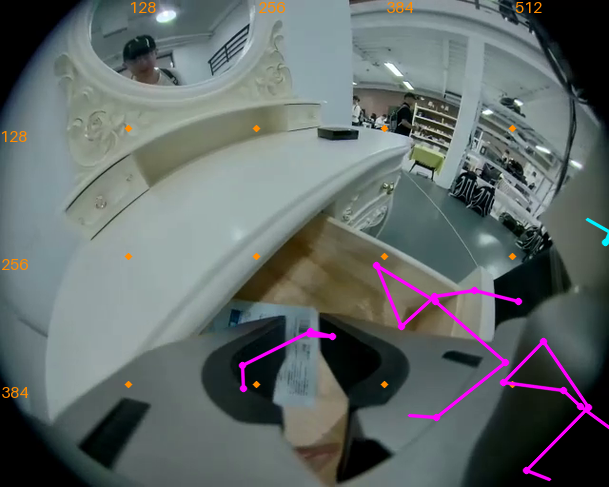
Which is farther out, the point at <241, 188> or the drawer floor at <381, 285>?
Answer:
the drawer floor at <381, 285>
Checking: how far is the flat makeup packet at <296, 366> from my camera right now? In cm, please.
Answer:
approximately 13.7 centimeters
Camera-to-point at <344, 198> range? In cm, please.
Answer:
approximately 19.7 centimeters
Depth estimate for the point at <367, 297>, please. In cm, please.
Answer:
approximately 18.3 centimeters
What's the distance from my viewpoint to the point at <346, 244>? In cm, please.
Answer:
approximately 17.4 centimeters
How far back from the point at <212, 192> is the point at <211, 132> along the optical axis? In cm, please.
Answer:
approximately 15.6 centimeters
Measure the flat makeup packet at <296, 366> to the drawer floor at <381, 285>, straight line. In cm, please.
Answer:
approximately 14.6 centimeters
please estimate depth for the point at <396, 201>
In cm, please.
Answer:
approximately 132.4 centimeters
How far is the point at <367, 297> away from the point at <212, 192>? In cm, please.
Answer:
approximately 22.8 centimeters
